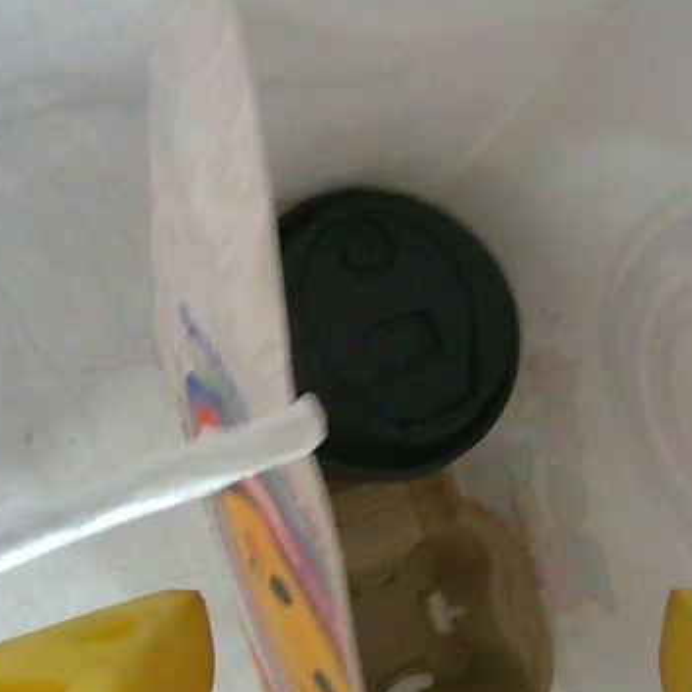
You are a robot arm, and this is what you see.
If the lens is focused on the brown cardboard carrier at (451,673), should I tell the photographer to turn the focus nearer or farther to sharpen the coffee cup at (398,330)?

nearer

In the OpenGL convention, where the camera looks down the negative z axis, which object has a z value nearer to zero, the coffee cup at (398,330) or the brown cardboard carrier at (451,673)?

the coffee cup

